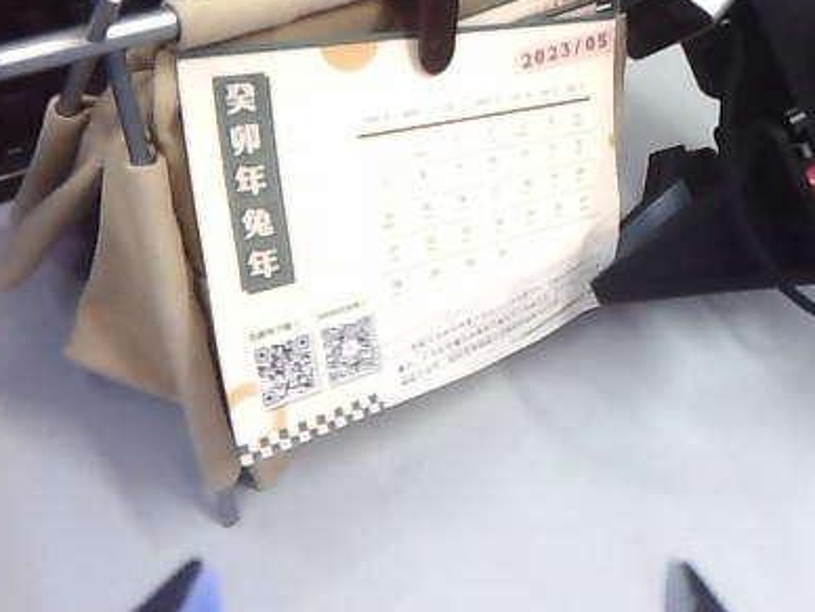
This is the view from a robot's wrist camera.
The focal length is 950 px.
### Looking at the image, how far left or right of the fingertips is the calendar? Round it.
left: 3 centimeters

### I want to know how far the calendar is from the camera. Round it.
~28 centimeters

